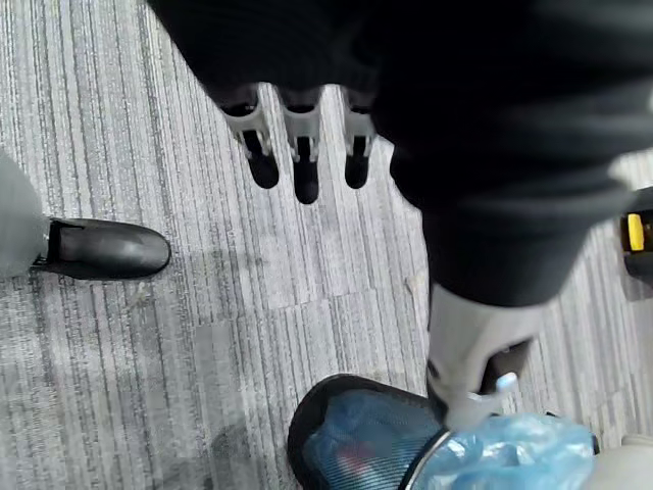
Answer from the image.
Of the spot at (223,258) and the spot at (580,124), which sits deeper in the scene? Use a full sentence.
Comparing the spot at (223,258) with the spot at (580,124), the object at greater depth is the spot at (223,258).
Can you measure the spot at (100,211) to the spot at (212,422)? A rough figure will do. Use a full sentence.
The Euclidean distance from the spot at (100,211) to the spot at (212,422) measures 11in.
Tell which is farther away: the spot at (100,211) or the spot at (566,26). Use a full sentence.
Of the spot at (100,211) and the spot at (566,26), the camera is farther from the spot at (100,211).
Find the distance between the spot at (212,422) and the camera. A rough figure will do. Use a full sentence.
From the viewpoint of this photo, the spot at (212,422) is 15in away.
